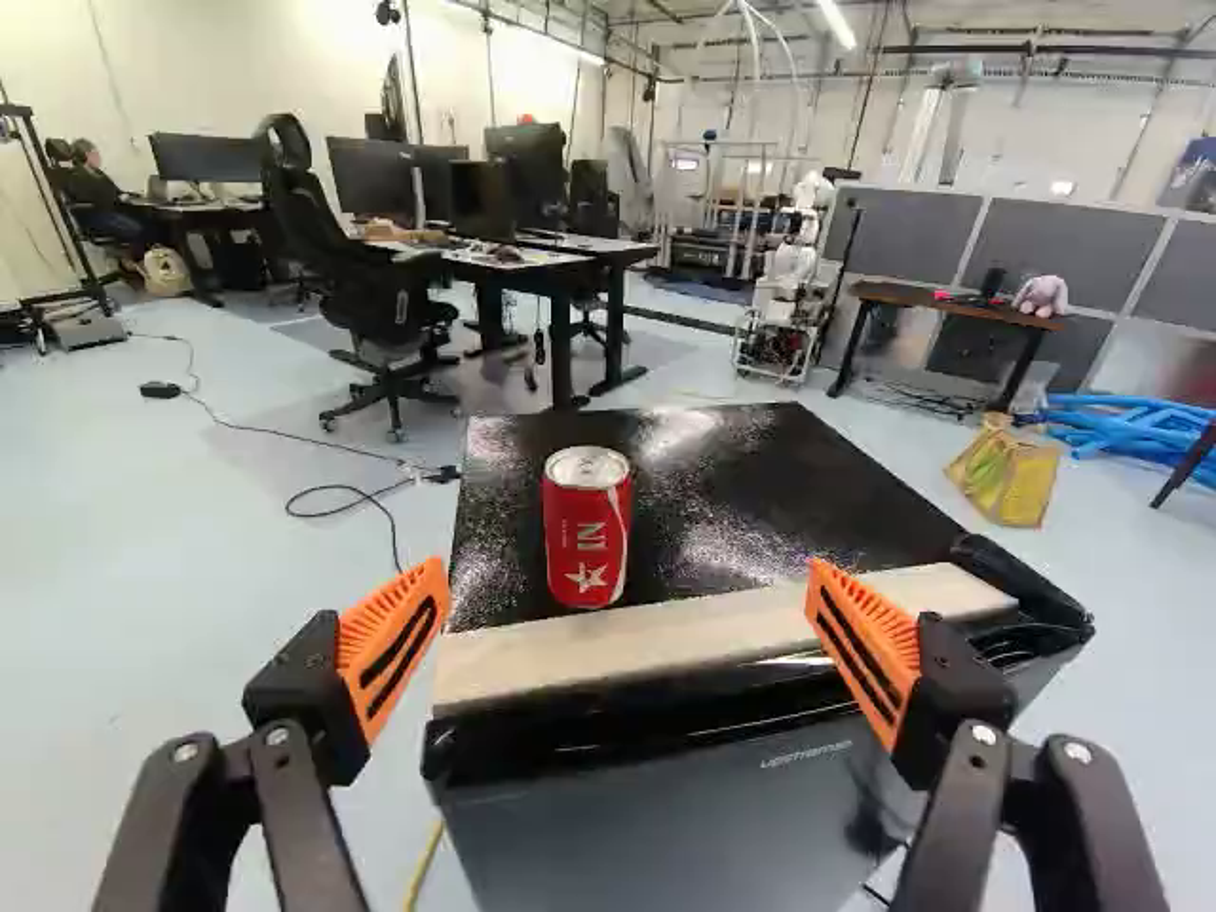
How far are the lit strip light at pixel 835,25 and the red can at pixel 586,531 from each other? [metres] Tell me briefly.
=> It's about 7.77 m.
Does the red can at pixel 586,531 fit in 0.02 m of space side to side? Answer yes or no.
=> No.
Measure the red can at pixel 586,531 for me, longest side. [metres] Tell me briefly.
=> Estimated 0.12 m.
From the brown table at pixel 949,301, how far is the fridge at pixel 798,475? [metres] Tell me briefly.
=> Roughly 2.81 m.
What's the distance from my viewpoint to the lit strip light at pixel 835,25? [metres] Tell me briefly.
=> The lit strip light at pixel 835,25 sits about 5.24 m away.
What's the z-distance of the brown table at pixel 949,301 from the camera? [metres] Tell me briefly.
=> The camera is 2.55 m from the brown table at pixel 949,301.
